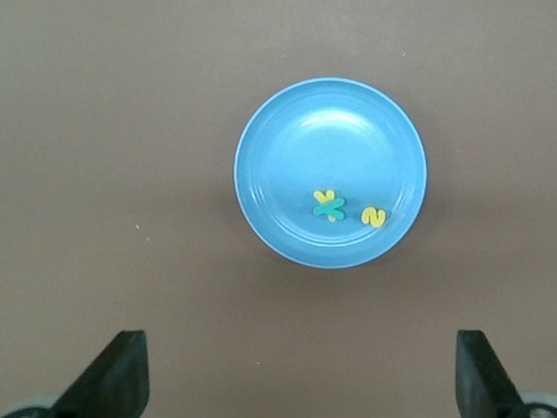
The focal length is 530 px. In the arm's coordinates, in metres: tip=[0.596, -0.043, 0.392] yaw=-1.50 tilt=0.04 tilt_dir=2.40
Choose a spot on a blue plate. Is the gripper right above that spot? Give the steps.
Blue plate: at (307, 140)
Spot straight below the gripper: (338, 159)
Offset right in the image ≈ -0.033 m
Offset up in the image ≈ 0.021 m
Image right, in the arm's axes = (cos(yaw), sin(yaw)) = (cos(-1.50), sin(-1.50)) = (0.071, -0.997)
Image up, in the arm's axes = (-sin(yaw), cos(yaw)) = (0.997, 0.071)
Move = offset right × image right + offset up × image up = -0.033 × (0.071, -0.997) + 0.021 × (0.997, 0.071) = (0.019, 0.034) m
Target = tip + move = (0.596, -0.043) + (0.019, 0.034) = (0.615, -0.009) m
Distance to move = √(0.019² + 0.034²) = 0.039 m
Lined up (within 0.02 m)? 0.039 ≥ 0.02, so no
